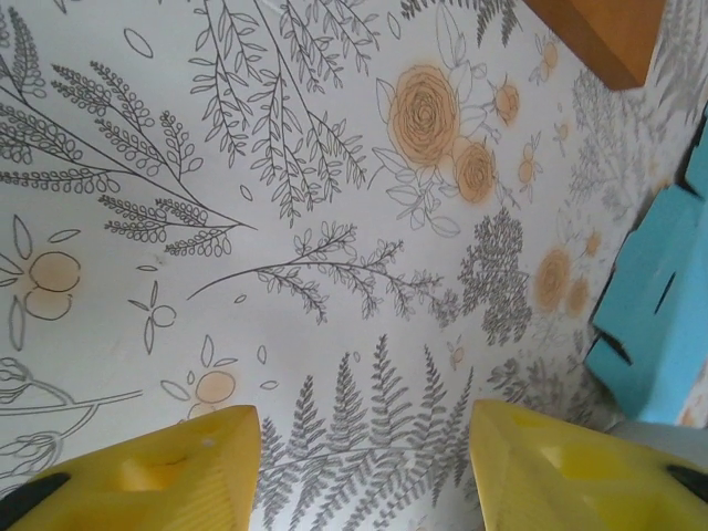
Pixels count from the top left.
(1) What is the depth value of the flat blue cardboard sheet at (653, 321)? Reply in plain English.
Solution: 33.7 centimetres, roughly.
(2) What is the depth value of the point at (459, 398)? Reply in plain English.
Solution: 22.7 centimetres, roughly.
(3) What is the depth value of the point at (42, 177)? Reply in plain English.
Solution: 10.2 centimetres, roughly.
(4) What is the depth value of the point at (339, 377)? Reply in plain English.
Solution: 17.2 centimetres, roughly.
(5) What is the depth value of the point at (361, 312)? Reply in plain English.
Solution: 17.3 centimetres, roughly.
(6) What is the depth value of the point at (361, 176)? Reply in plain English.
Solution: 16.0 centimetres, roughly.
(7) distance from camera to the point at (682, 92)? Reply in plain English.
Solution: It's roughly 34.5 centimetres from the lens.
